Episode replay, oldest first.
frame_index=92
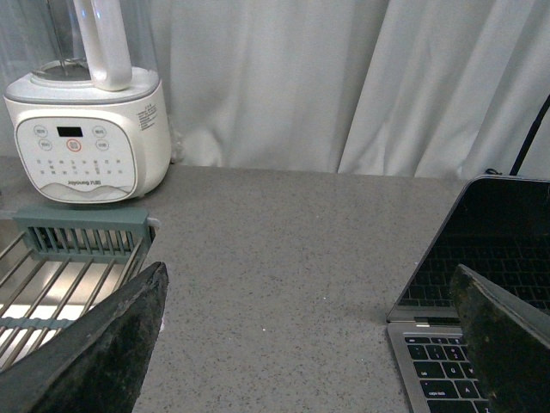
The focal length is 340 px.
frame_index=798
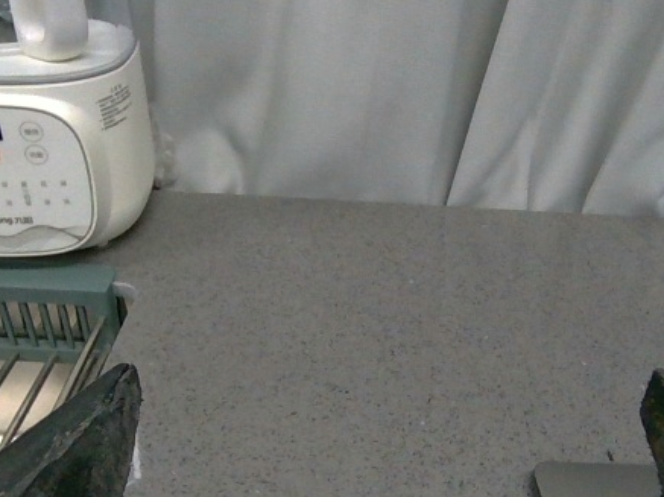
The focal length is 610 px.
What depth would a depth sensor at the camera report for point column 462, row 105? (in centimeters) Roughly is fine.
about 64 cm
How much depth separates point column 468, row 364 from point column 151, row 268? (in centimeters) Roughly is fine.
about 9 cm
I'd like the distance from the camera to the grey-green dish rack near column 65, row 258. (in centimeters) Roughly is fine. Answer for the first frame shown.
about 56 cm
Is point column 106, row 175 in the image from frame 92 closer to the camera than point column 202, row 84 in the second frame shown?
yes
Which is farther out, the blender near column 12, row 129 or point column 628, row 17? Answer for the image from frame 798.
point column 628, row 17
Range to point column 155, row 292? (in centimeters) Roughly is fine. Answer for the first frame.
about 9 cm
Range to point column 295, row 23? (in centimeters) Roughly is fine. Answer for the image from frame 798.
about 61 cm
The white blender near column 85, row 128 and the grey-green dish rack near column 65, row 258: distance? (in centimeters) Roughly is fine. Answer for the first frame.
about 23 cm
